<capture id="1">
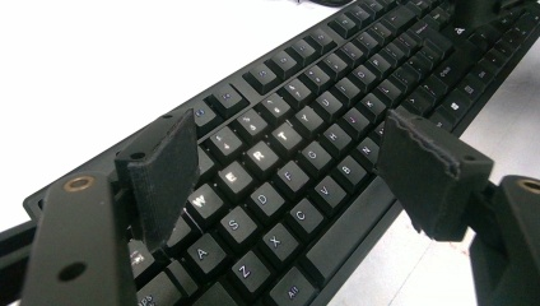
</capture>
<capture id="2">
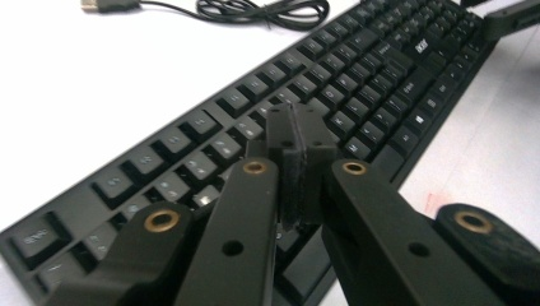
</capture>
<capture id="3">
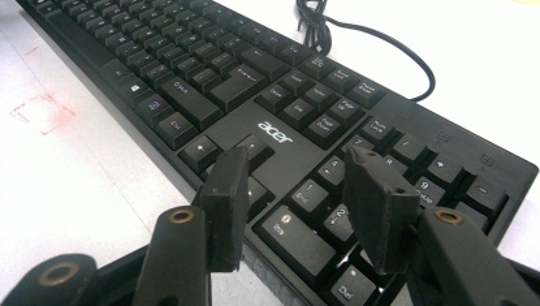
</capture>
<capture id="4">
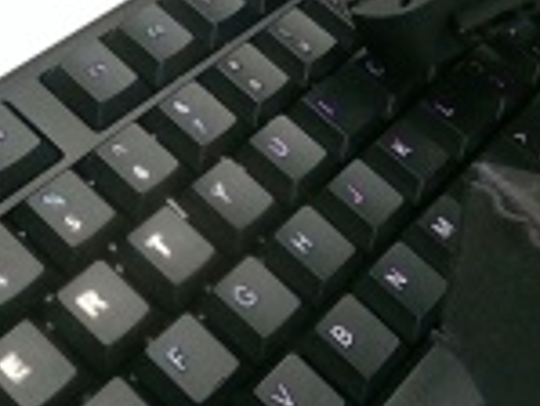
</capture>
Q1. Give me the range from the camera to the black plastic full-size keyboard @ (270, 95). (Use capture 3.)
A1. approx. 17.2 cm

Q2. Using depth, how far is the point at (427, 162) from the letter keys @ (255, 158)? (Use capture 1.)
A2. approx. 8.4 cm

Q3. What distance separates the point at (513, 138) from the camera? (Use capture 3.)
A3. approx. 17.5 cm

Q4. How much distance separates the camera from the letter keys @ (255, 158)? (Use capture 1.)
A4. approx. 14.6 cm

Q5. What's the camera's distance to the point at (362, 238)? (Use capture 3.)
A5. approx. 8.4 cm

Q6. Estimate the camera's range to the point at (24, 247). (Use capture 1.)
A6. approx. 6.4 cm

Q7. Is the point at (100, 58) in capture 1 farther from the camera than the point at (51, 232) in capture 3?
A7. yes

